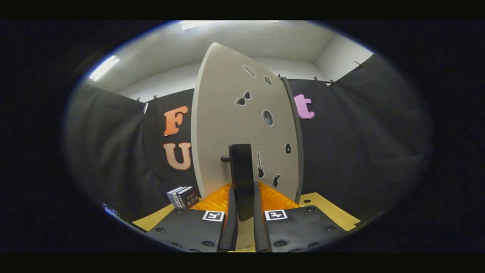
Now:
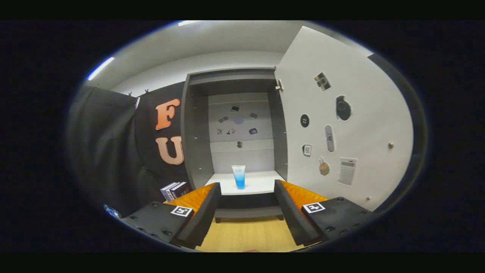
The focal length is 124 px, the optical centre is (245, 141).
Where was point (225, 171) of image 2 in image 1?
hidden
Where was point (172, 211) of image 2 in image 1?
on the gripper
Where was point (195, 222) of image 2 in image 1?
on the gripper
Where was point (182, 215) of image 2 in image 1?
on the gripper
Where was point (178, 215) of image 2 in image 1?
on the gripper
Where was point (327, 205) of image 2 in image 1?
on the gripper
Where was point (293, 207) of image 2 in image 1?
on the gripper
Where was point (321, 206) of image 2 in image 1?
on the gripper
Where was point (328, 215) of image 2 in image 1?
on the gripper
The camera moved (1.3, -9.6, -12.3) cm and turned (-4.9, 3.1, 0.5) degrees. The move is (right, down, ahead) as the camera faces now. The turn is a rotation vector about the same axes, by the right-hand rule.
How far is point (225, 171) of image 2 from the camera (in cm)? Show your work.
Same point in image 1: hidden, so can't triangulate
Estimated depth ≈ 69.4 cm
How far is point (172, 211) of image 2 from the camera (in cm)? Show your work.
Same point in image 1: it moves with the camera, so can't triangulate
Estimated depth ≈ 6.6 cm
